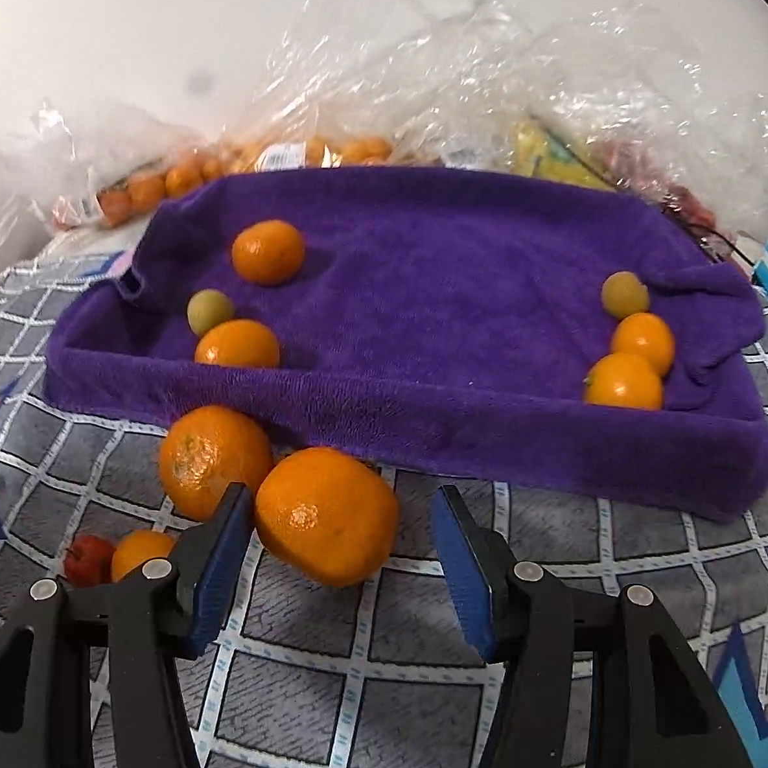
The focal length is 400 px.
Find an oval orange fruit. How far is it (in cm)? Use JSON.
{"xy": [324, 512], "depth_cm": 10.3}
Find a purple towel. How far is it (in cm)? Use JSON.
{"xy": [442, 326], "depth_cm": 18.6}
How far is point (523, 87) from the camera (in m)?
0.230
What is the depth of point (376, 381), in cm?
12.7
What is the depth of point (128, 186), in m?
0.332
